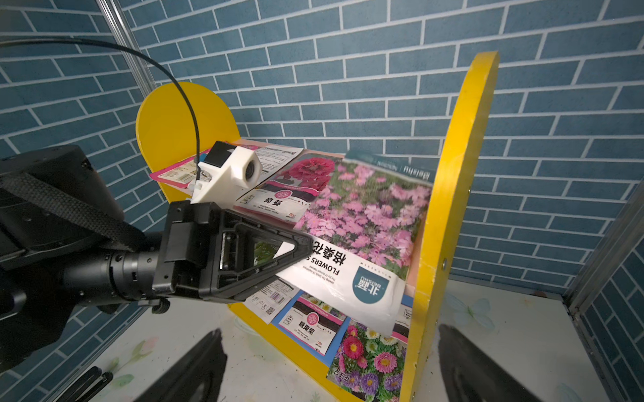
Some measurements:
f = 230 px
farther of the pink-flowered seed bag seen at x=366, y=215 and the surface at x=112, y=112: surface at x=112, y=112
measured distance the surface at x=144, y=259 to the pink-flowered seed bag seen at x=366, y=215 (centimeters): 18.9
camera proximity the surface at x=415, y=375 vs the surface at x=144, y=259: surface at x=144, y=259
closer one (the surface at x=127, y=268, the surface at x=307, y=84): surface at x=127, y=268
